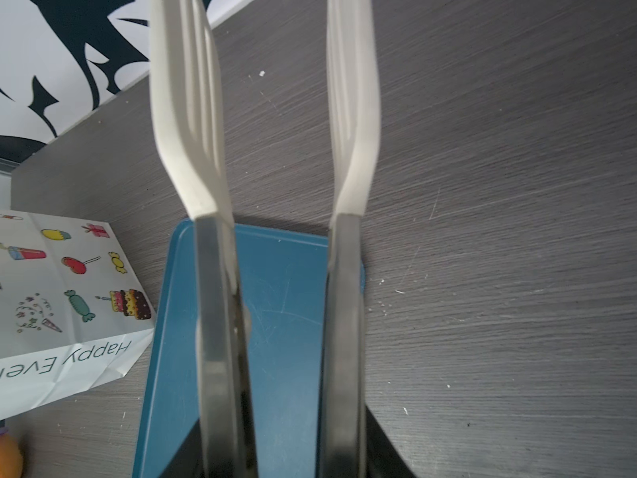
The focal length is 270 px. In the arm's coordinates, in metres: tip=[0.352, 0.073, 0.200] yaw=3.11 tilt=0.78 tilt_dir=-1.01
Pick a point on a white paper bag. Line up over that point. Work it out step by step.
White paper bag: pixel (37, 309)
Spot straight below the gripper: (377, 326)
Offset right in the picture ~ -0.317 m
Offset up in the picture ~ 0.014 m
Picture right, in the arm's axes = (cos(yaw), sin(yaw)) = (cos(3.11), sin(3.11)) = (-1.000, 0.032)
Picture up, in the arm's axes = (-sin(yaw), cos(yaw)) = (-0.032, -1.000)
Move = offset right * picture right + offset up * picture up = -0.317 * (-1.000, 0.032) + 0.014 * (-0.032, -1.000) = (0.317, -0.024) m
New position = tip + move = (0.352, 0.073) + (0.317, -0.024) = (0.669, 0.049) m
Distance to move = sqrt(0.317**2 + (-0.024)**2) = 0.318 m
Lined up already (within 0.02 m)? 0.318 >= 0.02, so no
